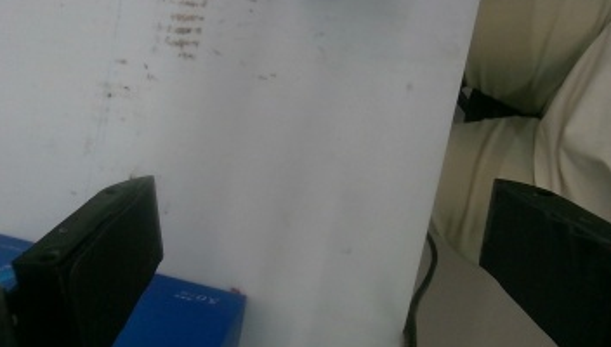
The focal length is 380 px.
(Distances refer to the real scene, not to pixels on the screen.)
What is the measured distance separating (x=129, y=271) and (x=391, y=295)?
283 mm

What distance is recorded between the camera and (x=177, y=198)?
0.328 meters

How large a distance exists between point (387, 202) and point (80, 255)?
28.2 centimetres

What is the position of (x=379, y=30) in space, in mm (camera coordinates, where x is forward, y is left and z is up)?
(318, -61, 121)

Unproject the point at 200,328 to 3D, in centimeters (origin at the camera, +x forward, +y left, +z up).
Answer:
(25.7, 7.3, -10.8)

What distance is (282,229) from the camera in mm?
326

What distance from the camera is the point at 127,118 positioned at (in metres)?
0.327

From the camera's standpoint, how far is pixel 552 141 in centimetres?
40.8

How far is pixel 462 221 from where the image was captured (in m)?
0.442

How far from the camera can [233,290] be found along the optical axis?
0.329 metres

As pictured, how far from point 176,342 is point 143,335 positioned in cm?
2.2

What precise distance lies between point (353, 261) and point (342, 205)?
0.048 m

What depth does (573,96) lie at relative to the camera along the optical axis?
40.4 centimetres

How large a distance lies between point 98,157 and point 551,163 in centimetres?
45.1

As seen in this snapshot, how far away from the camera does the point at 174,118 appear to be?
325 mm

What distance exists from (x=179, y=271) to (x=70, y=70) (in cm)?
20.9

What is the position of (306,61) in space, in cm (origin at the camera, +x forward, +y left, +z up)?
(32.1, 0.0, 9.6)

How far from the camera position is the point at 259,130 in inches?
12.75
